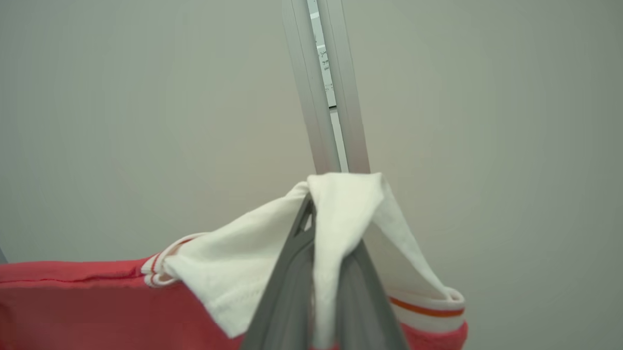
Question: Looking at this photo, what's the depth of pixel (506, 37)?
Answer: 0.307 metres

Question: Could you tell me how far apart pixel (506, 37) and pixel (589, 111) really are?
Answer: 0.139 metres

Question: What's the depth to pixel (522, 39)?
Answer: 0.303 metres

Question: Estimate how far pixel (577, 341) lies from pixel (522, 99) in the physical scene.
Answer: 0.374 metres

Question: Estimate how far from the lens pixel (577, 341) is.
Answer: 0.351 metres

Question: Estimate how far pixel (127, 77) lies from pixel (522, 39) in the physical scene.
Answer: 0.605 metres

